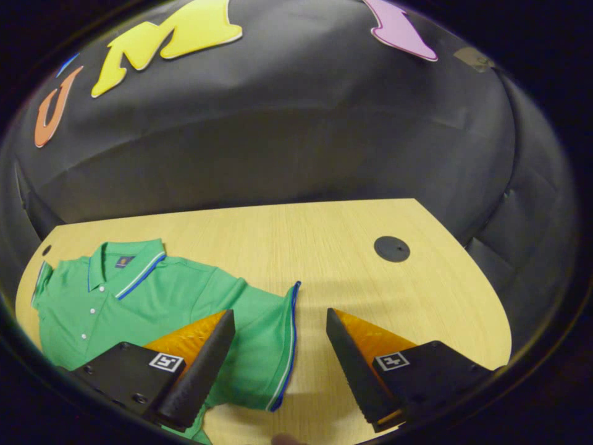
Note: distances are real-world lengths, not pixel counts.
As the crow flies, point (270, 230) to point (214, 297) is 140 millimetres.
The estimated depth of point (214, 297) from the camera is 184 millimetres.
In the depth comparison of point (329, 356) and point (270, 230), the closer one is point (329, 356).
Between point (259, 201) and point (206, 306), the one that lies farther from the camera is point (259, 201).
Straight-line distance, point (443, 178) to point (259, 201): 402 millimetres.
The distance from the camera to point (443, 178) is 338 millimetres.
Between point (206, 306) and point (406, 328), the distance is 206 millimetres.
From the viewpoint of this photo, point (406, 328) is 146 millimetres away.
